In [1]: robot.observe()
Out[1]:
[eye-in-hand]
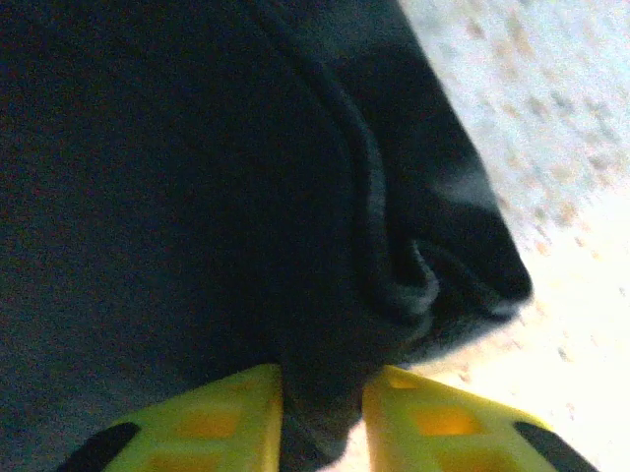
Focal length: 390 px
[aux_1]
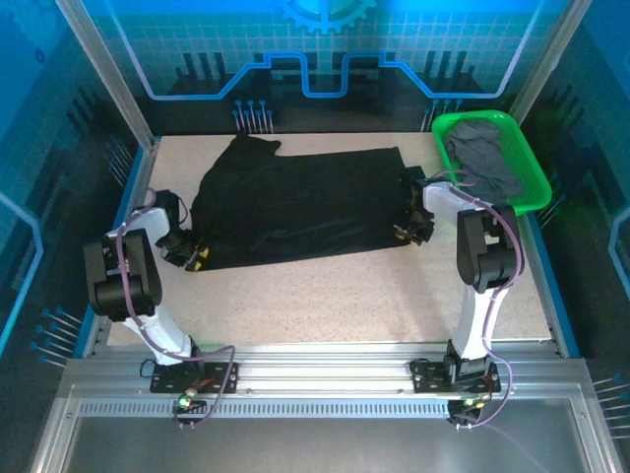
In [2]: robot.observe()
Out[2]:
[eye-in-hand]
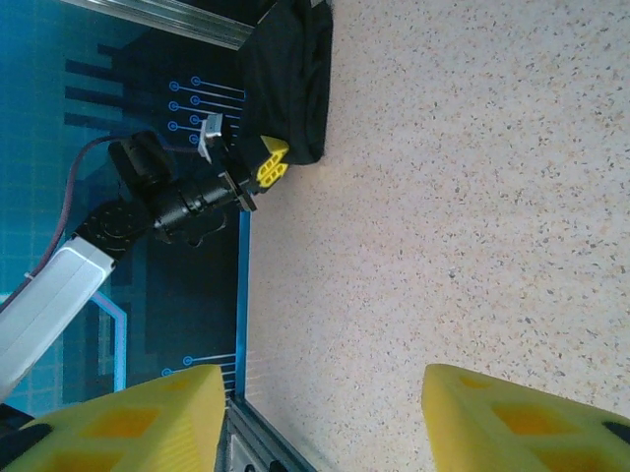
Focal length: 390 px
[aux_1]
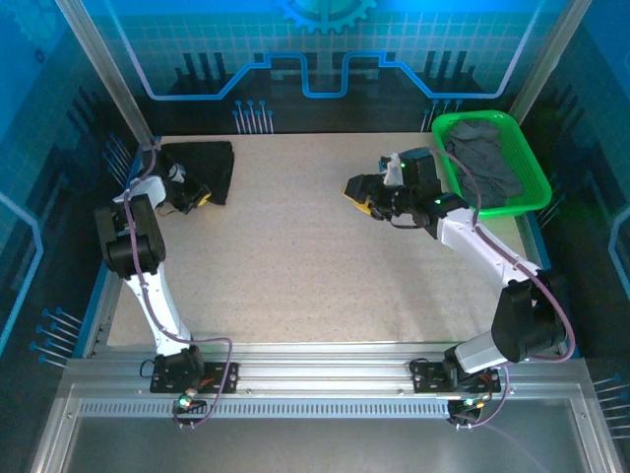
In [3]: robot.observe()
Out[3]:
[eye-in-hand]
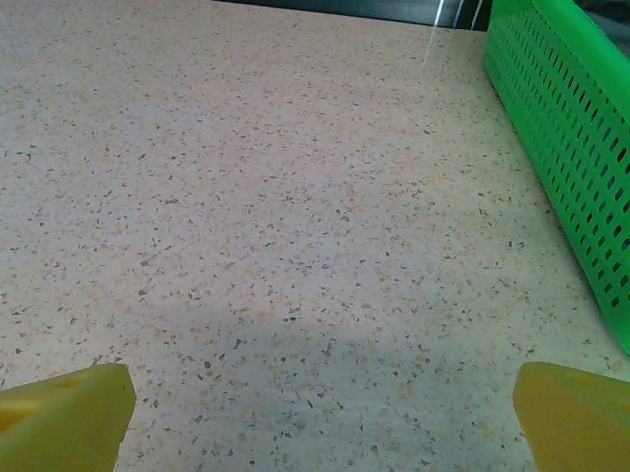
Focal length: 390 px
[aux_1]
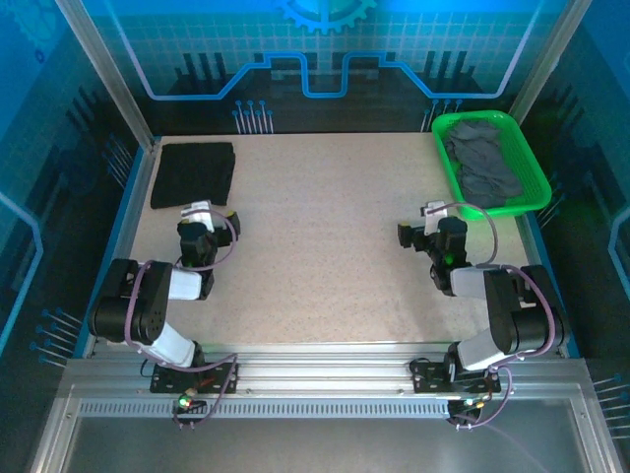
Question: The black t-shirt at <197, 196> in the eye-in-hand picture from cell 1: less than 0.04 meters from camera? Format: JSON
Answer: {"result": false}

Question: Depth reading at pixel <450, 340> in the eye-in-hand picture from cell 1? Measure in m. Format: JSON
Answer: {"result_m": 0.087}

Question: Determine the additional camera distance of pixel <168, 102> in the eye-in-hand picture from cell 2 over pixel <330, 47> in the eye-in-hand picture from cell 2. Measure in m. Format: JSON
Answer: {"result_m": 0.214}

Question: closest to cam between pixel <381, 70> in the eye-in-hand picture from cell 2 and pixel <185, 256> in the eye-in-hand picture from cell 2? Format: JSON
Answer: {"result": "pixel <381, 70> in the eye-in-hand picture from cell 2"}

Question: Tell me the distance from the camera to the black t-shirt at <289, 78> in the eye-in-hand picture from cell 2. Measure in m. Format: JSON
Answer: {"result_m": 0.500}

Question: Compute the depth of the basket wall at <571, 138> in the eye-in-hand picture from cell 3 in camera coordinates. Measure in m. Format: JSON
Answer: {"result_m": 0.202}

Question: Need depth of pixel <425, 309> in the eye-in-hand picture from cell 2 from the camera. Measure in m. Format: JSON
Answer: {"result_m": 0.353}

